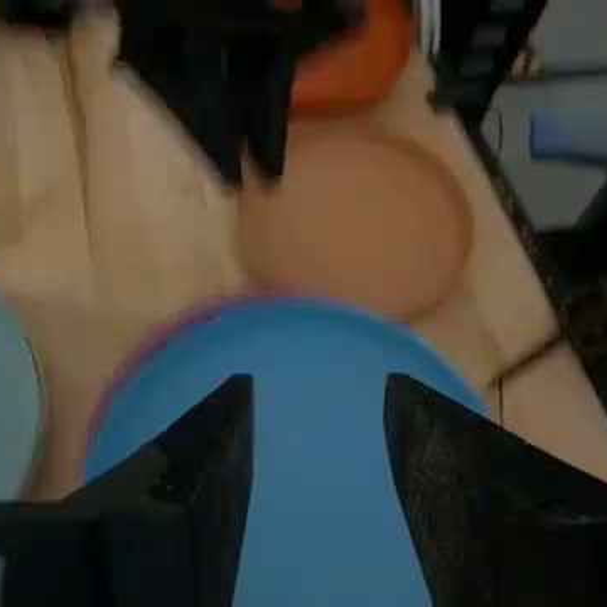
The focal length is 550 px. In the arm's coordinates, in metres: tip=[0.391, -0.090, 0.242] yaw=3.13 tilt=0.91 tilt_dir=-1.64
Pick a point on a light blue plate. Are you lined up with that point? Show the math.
Light blue plate: pixel (329, 555)
Where the gripper would land, going straight down: (272, 543)
Offset right in the image ≈ 0.027 m
Offset up in the image ≈ -0.005 m
Image right, in the arm's axes = (cos(yaw), sin(yaw)) = (cos(3.13), sin(3.13)) = (-1.000, 0.012)
Image up, in the arm's axes = (-sin(yaw), cos(yaw)) = (-0.012, -1.000)
Move = offset right × image right + offset up × image up = 0.027 × (-1.000, 0.012) + (-0.005) × (-0.012, -1.000) = (-0.027, 0.005) m
New position = tip + move = (0.391, -0.090) + (-0.027, 0.005) = (0.364, -0.085) m
Distance to move = √((-0.027)² + 0.005²) = 0.027 m
Lined up (within 0.02 m)? 0.027 ≥ 0.02, so no
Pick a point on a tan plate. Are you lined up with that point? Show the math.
Tan plate: pixel (359, 228)
Where the gripper would land, going straight down: (272, 543)
Offset right in the image ≈ 0.070 m
Offset up in the image ≈ 0.240 m
Image right, in the arm's axes = (cos(yaw), sin(yaw)) = (cos(3.13), sin(3.13)) = (-1.000, 0.012)
Image up, in the arm's axes = (-sin(yaw), cos(yaw)) = (-0.012, -1.000)
Move = offset right × image right + offset up × image up = 0.070 × (-1.000, 0.012) + 0.240 × (-0.012, -1.000) = (-0.073, -0.239) m
New position = tip + move = (0.391, -0.090) + (-0.073, -0.239) = (0.318, -0.329) m
Distance to move = √((-0.073)² + (-0.239)²) = 0.250 m
Lined up (within 0.02 m)? 0.250 ≥ 0.02, so no
